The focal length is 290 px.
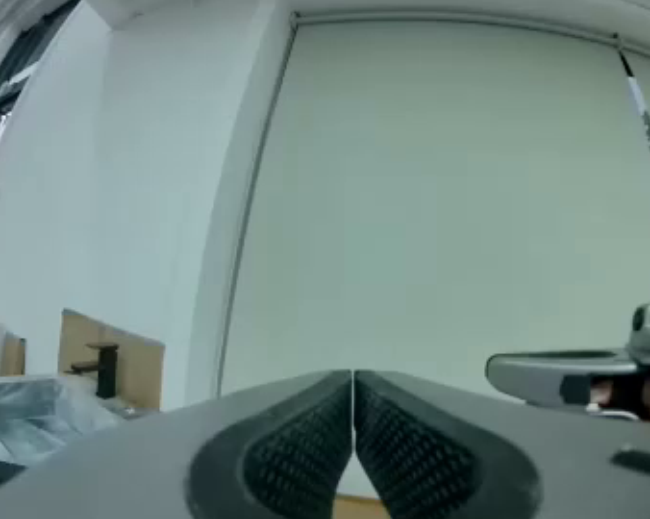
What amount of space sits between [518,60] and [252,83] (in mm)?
1165

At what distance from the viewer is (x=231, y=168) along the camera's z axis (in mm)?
975

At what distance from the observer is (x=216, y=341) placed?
98.6 centimetres

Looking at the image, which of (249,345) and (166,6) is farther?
(166,6)

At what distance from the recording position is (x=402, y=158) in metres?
0.99

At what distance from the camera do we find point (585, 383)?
126 mm

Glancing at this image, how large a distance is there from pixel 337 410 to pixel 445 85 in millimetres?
1275

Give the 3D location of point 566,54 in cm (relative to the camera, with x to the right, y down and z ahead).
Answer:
(112.8, -93.6, 88.9)

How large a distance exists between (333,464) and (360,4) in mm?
1659

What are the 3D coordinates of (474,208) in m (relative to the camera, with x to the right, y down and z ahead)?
(0.512, -0.168, 0.908)

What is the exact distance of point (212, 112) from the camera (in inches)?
39.75

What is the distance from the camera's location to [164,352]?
864 millimetres

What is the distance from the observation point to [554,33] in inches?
36.01

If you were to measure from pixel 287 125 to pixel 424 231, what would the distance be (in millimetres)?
697

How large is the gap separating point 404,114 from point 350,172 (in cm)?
32.7

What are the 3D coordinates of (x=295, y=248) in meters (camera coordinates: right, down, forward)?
(-0.105, -0.036, 1.020)

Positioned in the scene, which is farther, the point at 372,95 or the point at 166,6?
the point at 166,6

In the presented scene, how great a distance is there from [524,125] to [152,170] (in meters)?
1.47

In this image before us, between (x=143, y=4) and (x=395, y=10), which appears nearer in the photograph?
(x=395, y=10)

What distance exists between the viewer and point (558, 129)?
2.847 feet

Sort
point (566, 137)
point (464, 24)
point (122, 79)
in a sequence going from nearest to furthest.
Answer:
1. point (566, 137)
2. point (464, 24)
3. point (122, 79)

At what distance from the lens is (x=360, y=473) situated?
0.86 meters

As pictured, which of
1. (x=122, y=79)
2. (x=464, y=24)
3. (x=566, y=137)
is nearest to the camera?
(x=566, y=137)
